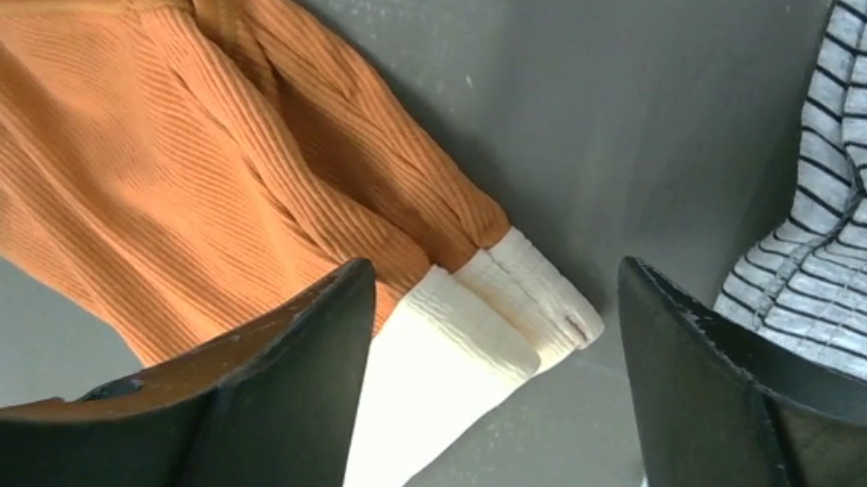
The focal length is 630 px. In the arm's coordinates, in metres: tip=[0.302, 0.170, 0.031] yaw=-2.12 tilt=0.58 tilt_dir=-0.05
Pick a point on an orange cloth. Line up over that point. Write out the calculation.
Orange cloth: pixel (203, 150)
Spot straight below the gripper: (507, 253)
Gap right in the image ≈ -0.080 m
Gap up in the image ≈ 0.022 m
Image right, in the arm's axes = (cos(yaw), sin(yaw)) = (cos(-2.12), sin(-2.12)) = (-0.522, -0.853)
Image up, in the arm's axes = (-sin(yaw), cos(yaw)) = (0.853, -0.522)
Move = gap right × image right + gap up × image up = -0.080 × (-0.522, -0.853) + 0.022 × (0.853, -0.522) = (0.061, 0.057) m
New position = tip + move = (0.302, 0.170) + (0.061, 0.057) = (0.363, 0.227) m
Distance to move = √(0.061² + 0.057²) = 0.083 m
Already lined up (within 0.02 m)? 0.083 ≥ 0.02, so no
